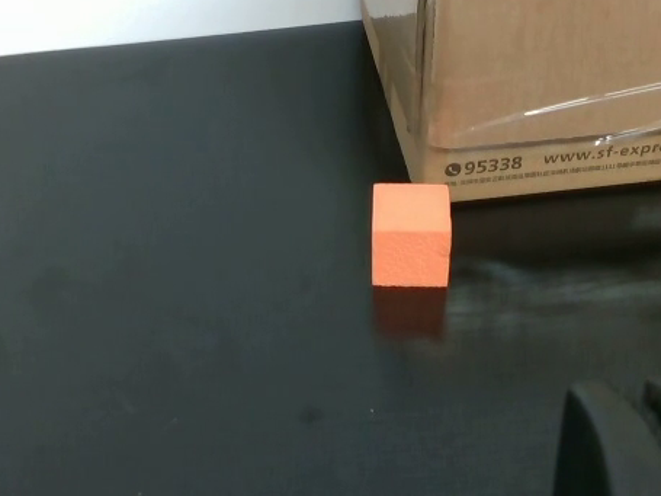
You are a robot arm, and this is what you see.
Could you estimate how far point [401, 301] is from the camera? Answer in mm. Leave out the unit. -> 412
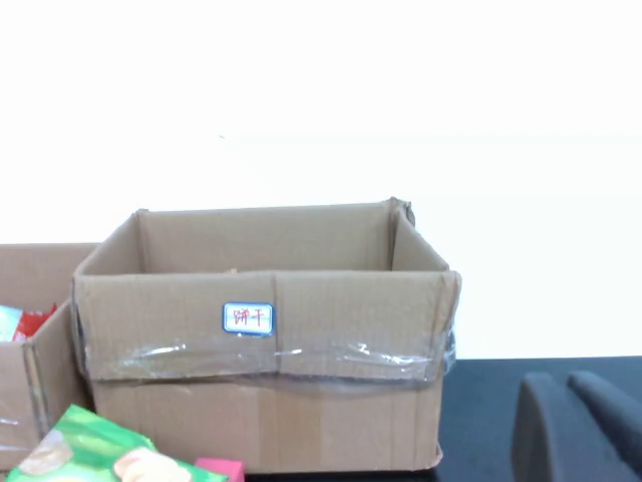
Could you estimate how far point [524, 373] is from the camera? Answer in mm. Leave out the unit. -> 704
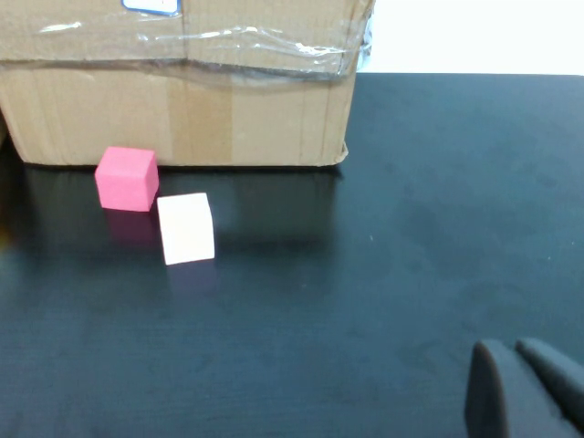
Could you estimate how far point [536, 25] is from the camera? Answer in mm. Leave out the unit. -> 687
